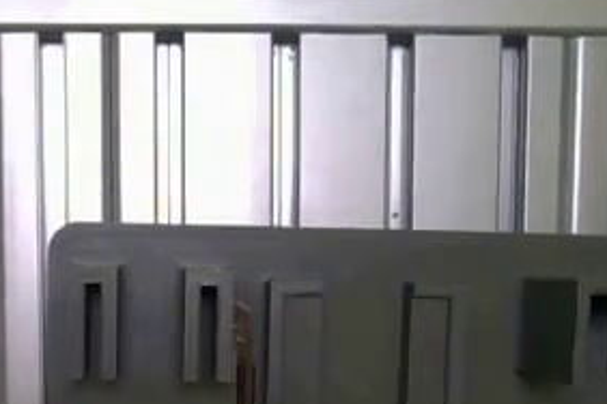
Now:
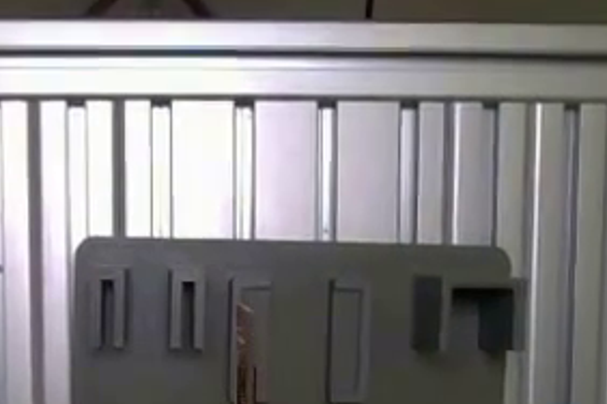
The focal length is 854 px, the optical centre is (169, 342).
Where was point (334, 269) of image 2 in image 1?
[412, 269]
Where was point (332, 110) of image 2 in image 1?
[408, 48]
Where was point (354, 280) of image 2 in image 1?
[439, 284]
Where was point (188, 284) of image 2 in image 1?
[208, 290]
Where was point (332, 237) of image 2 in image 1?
[406, 223]
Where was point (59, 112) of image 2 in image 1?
[27, 50]
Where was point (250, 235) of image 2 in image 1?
[292, 221]
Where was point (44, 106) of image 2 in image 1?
[6, 41]
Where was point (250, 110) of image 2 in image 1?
[293, 48]
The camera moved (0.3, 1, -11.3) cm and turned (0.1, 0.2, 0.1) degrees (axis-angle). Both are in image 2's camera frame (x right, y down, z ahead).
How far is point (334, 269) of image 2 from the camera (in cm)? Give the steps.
Same point in image 1: (412, 269)
Lens distortion: small
Corrected for the turn = (412, 269) rotated by (-0.1, -0.2, -0.1) degrees = (409, 270)
Shift in x = 409 − 334 = 75 px
Pixels from centre = 409 − 169 = 240 px
Depth = (focal length × move right − pixels from centre × move ahead) / shift = (854 × 0.3 − 240 × (-11.3)) / 75 = (256.2 − (-2712)) / 75 = 2968.2 / 75 = 39.6 cm
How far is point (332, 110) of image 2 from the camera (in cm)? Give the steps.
Same point in image 1: (408, 48)
Lens distortion: small
Corrected for the turn = (408, 48) rotated by (-0.1, -0.2, -0.1) degrees = (404, 50)
Shift in x = 404 − 332 = 72 px
Pixels from centre = 404 − 169 = 235 px
Depth = (focal length × move right − pixels from centre × move ahead) / shift = (854 × 0.3 − 235 × (-11.3)) / 72 = (256.2 − (-2655.5)) / 72 = 2911.7 / 72 = 40.4 cm
